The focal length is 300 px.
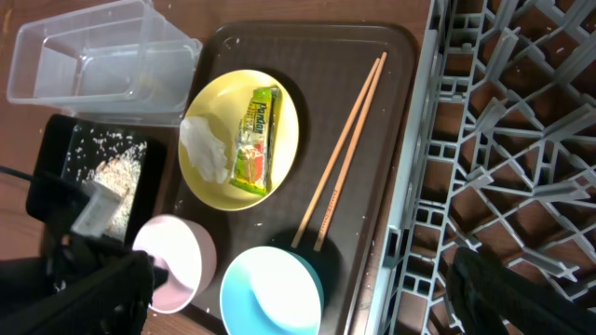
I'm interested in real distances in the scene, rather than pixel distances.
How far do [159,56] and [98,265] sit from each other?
263 millimetres

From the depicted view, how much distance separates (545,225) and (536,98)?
0.12 meters

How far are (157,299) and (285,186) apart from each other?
0.22 metres

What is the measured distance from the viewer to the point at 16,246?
59.7 cm

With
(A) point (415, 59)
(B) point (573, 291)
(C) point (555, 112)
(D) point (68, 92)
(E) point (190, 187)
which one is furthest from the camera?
(D) point (68, 92)

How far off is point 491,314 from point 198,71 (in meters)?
0.45

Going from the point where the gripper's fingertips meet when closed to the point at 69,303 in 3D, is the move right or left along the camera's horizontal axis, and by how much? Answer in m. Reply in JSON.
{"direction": "left", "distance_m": 0.047}

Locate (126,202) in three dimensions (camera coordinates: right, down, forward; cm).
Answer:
(-27.0, 5.8, 48.0)

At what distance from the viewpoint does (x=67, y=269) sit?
0.821 ft

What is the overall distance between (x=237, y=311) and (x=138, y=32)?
42.0cm

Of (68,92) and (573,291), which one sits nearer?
(573,291)

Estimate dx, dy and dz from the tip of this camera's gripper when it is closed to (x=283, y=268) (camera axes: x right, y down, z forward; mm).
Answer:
(-13, 84, 255)

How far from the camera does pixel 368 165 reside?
33.5 centimetres

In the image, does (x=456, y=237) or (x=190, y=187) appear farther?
(x=190, y=187)

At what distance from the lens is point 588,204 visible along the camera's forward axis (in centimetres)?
24.5

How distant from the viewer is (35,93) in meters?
0.52

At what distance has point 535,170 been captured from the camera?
263mm

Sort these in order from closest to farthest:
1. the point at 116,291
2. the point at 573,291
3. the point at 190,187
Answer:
the point at 116,291 < the point at 573,291 < the point at 190,187

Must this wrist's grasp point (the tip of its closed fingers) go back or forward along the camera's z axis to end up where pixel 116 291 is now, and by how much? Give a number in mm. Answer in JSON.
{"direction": "back", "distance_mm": 17}

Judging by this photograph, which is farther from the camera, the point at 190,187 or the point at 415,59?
the point at 190,187

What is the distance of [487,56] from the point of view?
0.29m

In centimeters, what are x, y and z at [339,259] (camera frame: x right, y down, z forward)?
(4.9, 10.4, 33.5)

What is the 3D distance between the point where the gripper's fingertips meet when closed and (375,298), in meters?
0.16

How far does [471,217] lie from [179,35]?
43.1 centimetres

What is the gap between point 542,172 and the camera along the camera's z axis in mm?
264

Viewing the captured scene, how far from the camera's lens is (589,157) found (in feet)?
0.83

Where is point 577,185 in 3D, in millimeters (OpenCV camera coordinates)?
(181, 13, 192)
